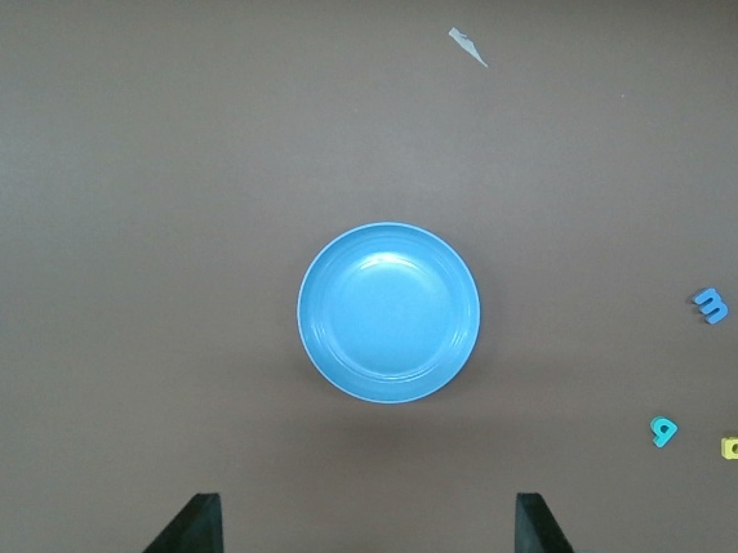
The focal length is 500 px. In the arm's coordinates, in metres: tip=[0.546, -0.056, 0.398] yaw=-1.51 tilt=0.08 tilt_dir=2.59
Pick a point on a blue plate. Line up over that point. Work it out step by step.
Blue plate: at (387, 306)
Spot straight below the gripper: (408, 316)
Error right in the image ≈ -0.023 m
Error up in the image ≈ 0.012 m
Image right, in the arm's axes = (cos(yaw), sin(yaw)) = (cos(-1.51), sin(-1.51)) = (0.061, -0.998)
Image up, in the arm's axes = (-sin(yaw), cos(yaw)) = (0.998, 0.061)
Move = error right * image right + error up * image up = -0.023 * (0.061, -0.998) + 0.012 * (0.998, 0.061) = (0.011, 0.024) m
New position = tip + move = (0.546, -0.056) + (0.011, 0.024) = (0.557, -0.032) m
Distance to move = sqrt(0.011^2 + 0.024^2) = 0.026 m
Lined up before moving (within 0.02 m)? 0.026 >= 0.02, so no
